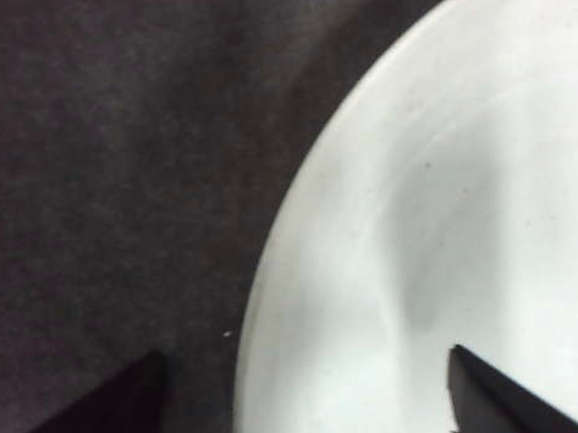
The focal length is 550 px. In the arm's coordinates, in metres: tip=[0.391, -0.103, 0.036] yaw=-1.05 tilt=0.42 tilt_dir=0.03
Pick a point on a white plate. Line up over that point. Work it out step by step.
White plate: pixel (490, 199)
Where the gripper would land: (311, 362)
Error right in the image ≈ 0.049 m
Error up in the image ≈ 0.038 m
Image right, in the arm's axes = (cos(yaw), sin(yaw)) = (cos(-1.05), sin(-1.05)) = (0.498, -0.867)
Image up, in the arm's axes = (-sin(yaw), cos(yaw)) = (0.867, 0.498)
Move = error right × image right + error up × image up = 0.049 × (0.498, -0.867) + 0.038 × (0.867, 0.498) = (0.057, -0.024) m
Target = tip + move = (0.391, -0.103) + (0.057, -0.024) = (0.448, -0.127) m
Length of the move = √(0.057² + (-0.024)²) = 0.062 m
Lined up before moving (within 0.02 m)? 0.062 ≥ 0.02, so no
